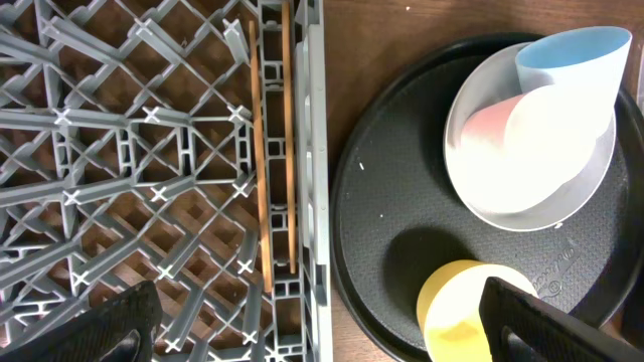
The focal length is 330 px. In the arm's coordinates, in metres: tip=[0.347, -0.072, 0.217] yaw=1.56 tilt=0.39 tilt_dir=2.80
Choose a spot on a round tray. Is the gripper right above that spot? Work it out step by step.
Round tray: at (408, 229)
Where the gripper would land: (291, 197)
Offset right in the image ≈ 0.120 m
Offset up in the image ≈ -0.037 m
Image right, in the arm's axes = (cos(yaw), sin(yaw)) = (cos(1.56), sin(1.56)) = (0.011, 1.000)
Image up, in the arm's axes = (-sin(yaw), cos(yaw)) = (-1.000, 0.011)
Move = offset right × image right + offset up × image up = 0.120 × (0.011, 1.000) + (-0.037) × (-1.000, 0.011) = (0.038, 0.120) m
New position = tip + move = (0.347, -0.072) + (0.038, 0.120) = (0.385, 0.048) m
Distance to move = √(0.038² + 0.120²) = 0.126 m
Lined up (within 0.02 m)? 0.126 ≥ 0.02, so no
